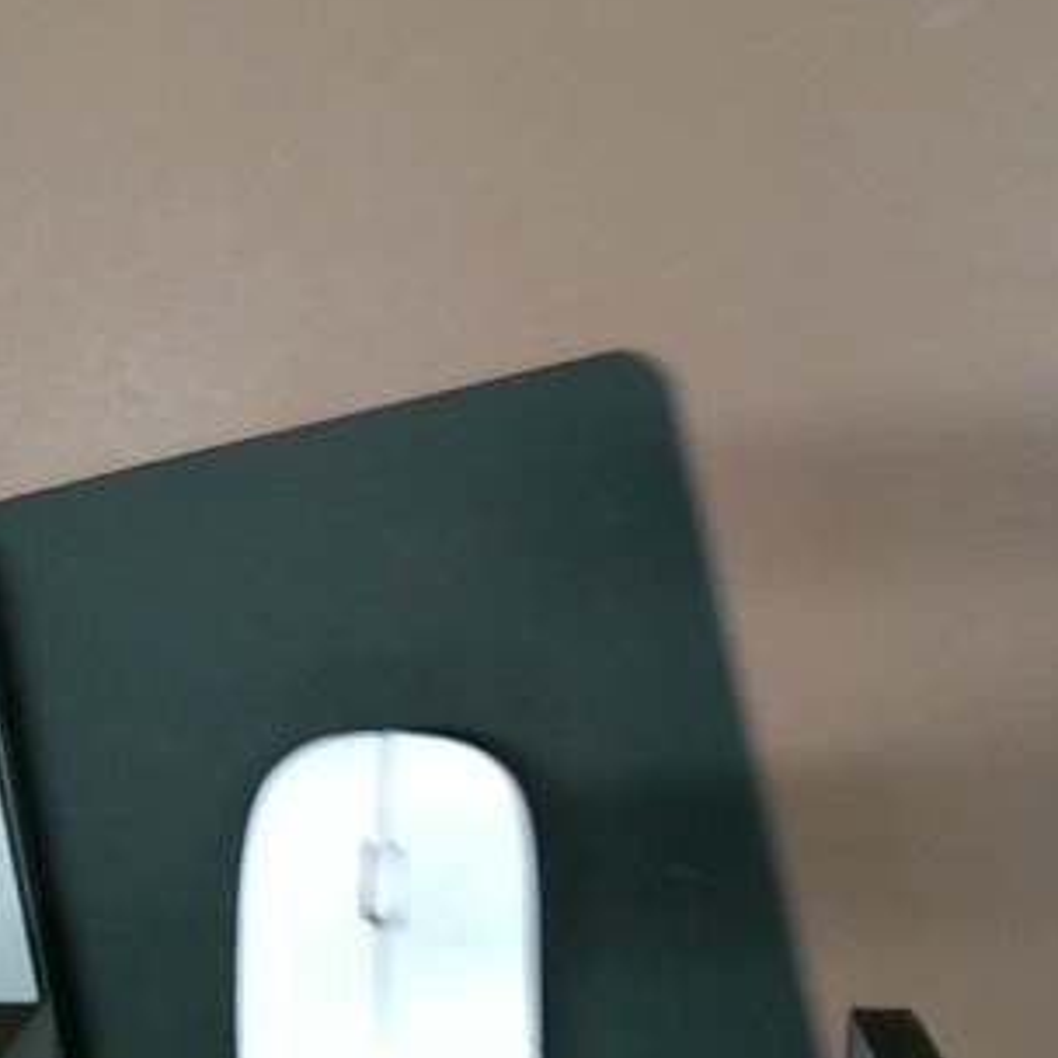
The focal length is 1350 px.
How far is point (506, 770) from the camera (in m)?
0.274
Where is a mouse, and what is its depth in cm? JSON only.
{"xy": [388, 878], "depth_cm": 26.7}
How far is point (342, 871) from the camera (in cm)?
26.9
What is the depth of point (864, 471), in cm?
27.5
